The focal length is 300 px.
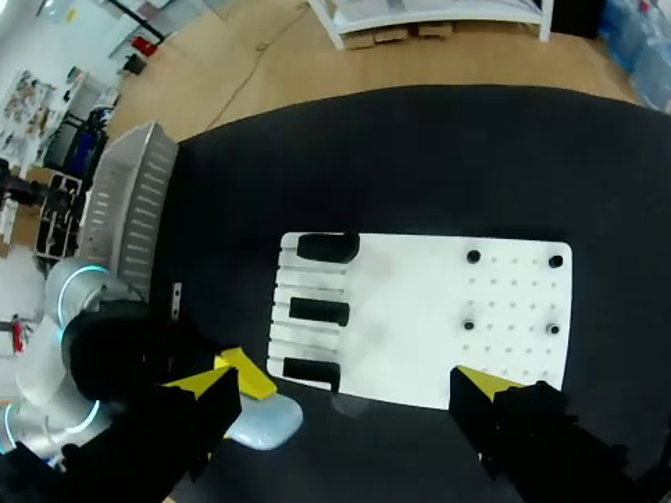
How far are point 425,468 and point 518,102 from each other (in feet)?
1.323

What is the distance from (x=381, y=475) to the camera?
232 millimetres

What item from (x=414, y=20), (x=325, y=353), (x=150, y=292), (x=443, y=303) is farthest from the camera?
(x=414, y=20)

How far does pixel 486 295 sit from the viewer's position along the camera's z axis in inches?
9.06

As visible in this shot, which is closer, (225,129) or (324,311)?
(324,311)

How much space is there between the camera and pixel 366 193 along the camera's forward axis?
0.982 ft

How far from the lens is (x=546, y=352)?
7.75 inches

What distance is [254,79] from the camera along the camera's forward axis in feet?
5.198

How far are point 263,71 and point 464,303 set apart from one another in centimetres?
188.6

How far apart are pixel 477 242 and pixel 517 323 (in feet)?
0.267

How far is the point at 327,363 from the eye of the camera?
260 millimetres

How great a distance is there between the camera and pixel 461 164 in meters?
0.266

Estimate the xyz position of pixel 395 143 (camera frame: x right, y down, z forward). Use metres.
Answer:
(0.063, -0.117, 0.299)

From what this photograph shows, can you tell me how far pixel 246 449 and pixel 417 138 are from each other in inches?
16.48

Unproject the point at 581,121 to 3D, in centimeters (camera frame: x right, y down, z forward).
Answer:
(27.0, -15.4, 21.9)

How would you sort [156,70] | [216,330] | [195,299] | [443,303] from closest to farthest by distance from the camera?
[443,303]
[216,330]
[195,299]
[156,70]

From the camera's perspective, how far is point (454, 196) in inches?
10.36

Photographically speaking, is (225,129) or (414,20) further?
(414,20)

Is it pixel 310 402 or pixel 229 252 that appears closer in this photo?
pixel 310 402

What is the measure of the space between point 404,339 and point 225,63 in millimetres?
2349

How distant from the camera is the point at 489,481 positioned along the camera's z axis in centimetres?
18.9

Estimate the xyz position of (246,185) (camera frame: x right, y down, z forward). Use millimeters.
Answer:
(-117, -87, 367)

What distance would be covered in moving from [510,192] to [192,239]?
403 mm
